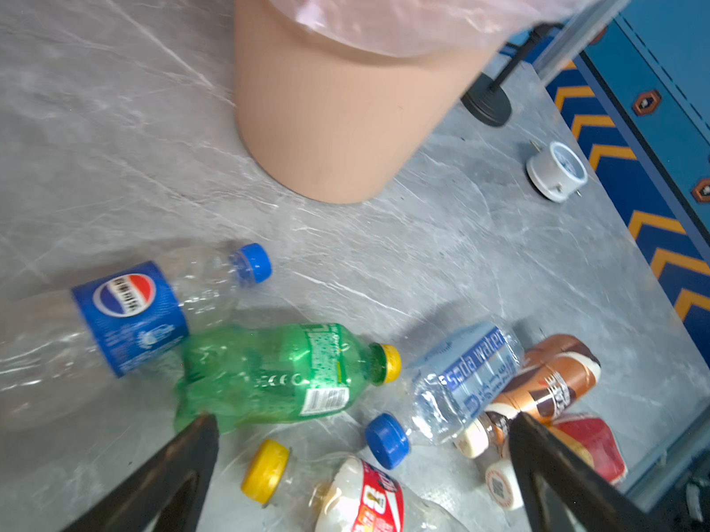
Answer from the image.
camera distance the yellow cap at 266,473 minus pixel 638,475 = -16.2 centimeters.
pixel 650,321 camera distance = 47.4 centimeters.
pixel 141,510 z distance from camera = 6.6 centimeters.
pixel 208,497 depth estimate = 20.0 centimeters.
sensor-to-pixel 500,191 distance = 44.8 centimeters.
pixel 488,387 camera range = 24.4 centimeters.
